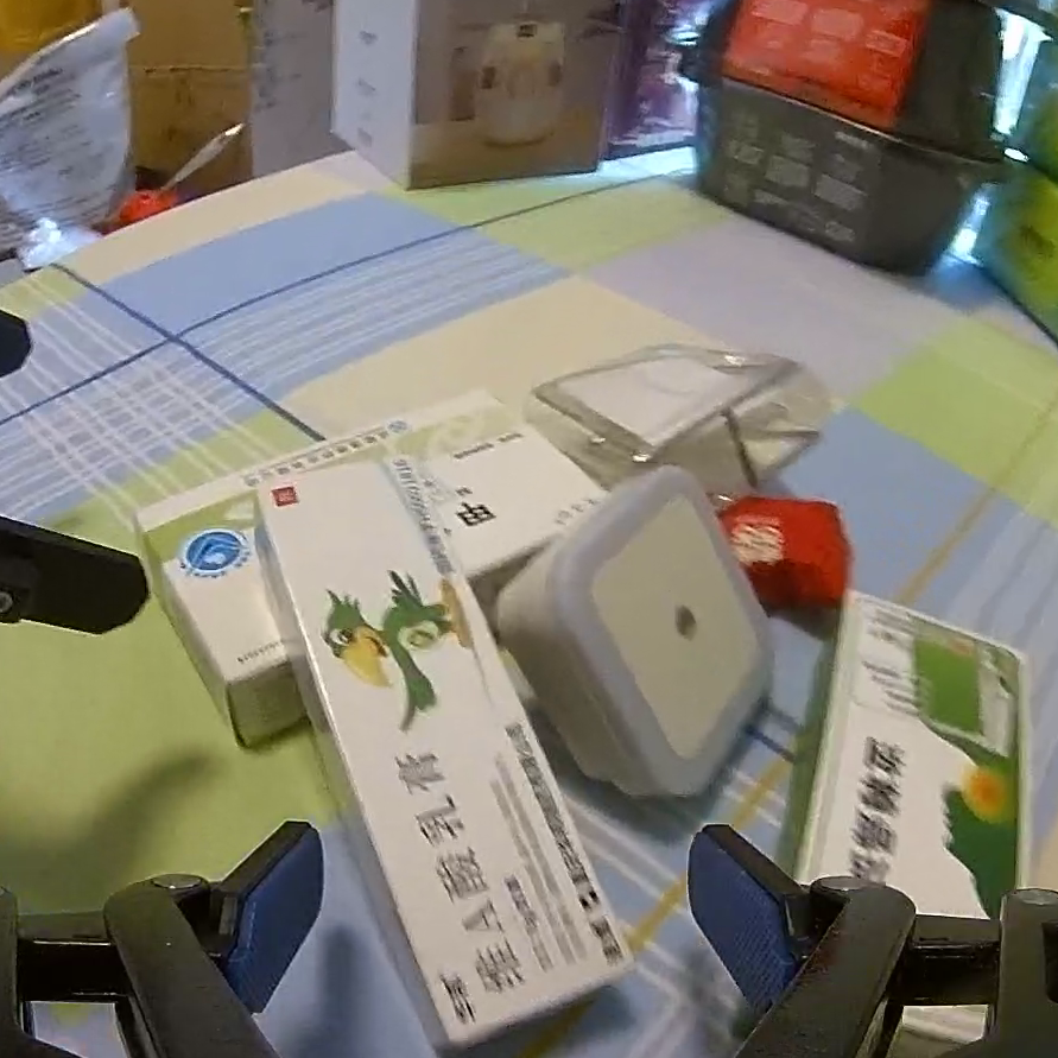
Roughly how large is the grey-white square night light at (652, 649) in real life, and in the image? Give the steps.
Physical size ≈ 6.6 cm
Endpoints: (573, 523), (725, 764)
Apparent size = √((725 - 573)² + (764 - 523)²) = 285 px
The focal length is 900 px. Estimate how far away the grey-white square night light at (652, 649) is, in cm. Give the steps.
Distance from the camera = focal length · physical size / apparent size = 900 · 6.6 / 285 = 20.8 cm
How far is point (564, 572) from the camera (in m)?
0.19
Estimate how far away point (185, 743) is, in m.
0.21
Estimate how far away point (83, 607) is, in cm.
15.9
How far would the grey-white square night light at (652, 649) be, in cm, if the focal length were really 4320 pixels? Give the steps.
Distance from the camera = focal length · physical size / apparent size = 4320 · 6.6 / 285 = 100.0 cm
